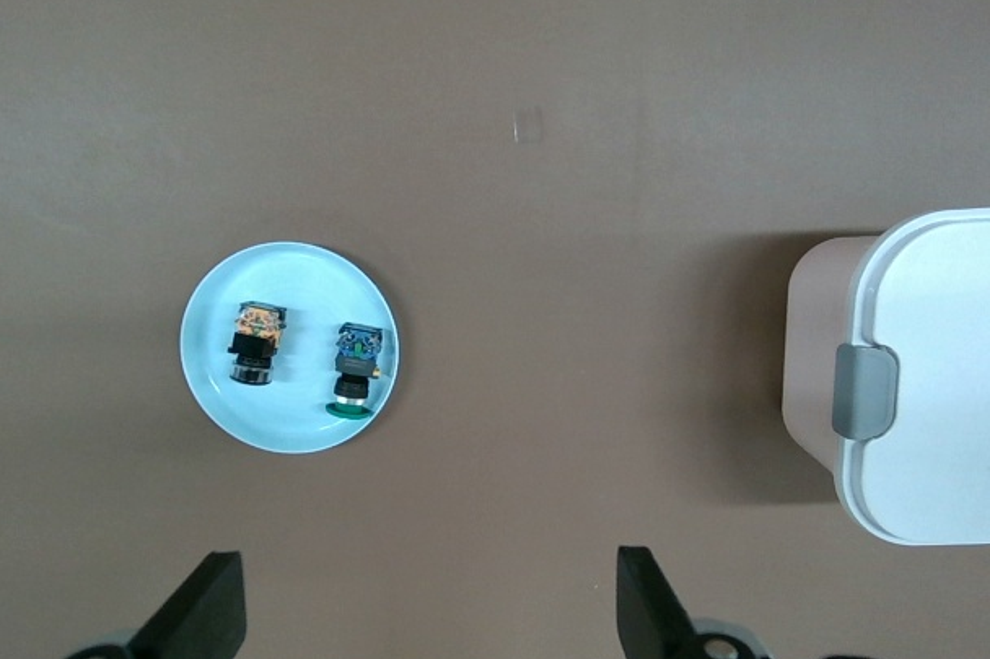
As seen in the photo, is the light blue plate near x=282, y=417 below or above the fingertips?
The light blue plate near x=282, y=417 appears above the fingertips in the photo.

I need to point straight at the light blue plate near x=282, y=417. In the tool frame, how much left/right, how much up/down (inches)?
Move the gripper 6.4 in to the left and 2.2 in down.

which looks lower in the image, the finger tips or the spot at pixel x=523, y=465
The finger tips are lower in the image.

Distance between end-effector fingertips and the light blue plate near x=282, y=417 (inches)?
My estimate: 16.9 in.

